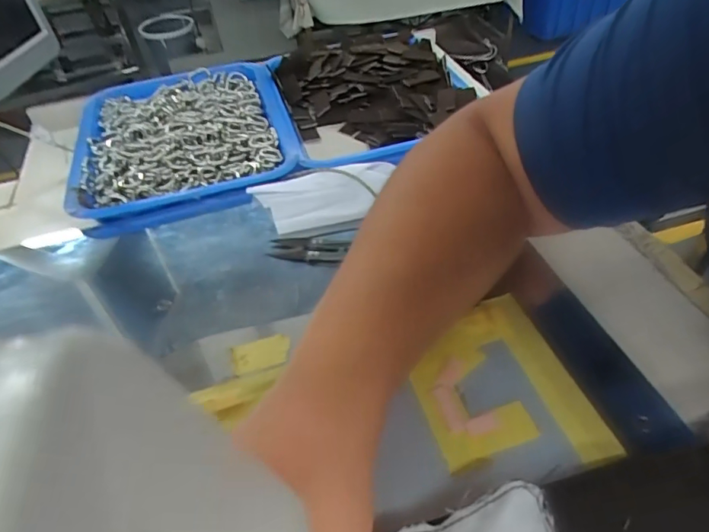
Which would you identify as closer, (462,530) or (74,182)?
(462,530)

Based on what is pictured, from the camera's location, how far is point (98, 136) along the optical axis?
22.16 inches

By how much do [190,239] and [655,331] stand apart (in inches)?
14.90

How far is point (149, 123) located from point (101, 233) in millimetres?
158

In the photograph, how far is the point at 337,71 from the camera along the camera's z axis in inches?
23.86

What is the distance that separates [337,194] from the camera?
452 mm

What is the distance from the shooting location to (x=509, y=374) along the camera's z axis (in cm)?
31.1

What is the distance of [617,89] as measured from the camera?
26.3cm

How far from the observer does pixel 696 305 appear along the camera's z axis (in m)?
0.36

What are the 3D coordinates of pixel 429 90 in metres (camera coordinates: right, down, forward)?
(0.085, -0.200, 0.554)

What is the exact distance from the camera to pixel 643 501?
0.25 m

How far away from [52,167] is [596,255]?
556 millimetres

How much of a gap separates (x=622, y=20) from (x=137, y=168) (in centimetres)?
43.8

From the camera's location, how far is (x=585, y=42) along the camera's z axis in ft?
0.96

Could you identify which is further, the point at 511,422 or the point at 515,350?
the point at 515,350

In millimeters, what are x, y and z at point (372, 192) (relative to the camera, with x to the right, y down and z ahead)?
(16, -64, 427)

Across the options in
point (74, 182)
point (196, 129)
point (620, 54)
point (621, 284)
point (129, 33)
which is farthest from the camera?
point (129, 33)

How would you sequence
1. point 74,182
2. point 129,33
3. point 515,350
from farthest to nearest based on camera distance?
point 129,33
point 74,182
point 515,350

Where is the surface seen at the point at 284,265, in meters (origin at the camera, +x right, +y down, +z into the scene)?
(-0.057, 0.000, 0.403)

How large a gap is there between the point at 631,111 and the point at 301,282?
0.25m

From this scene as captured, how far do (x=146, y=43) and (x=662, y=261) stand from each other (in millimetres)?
2446

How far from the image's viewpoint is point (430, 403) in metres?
0.30

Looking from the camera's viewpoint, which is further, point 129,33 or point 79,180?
point 129,33
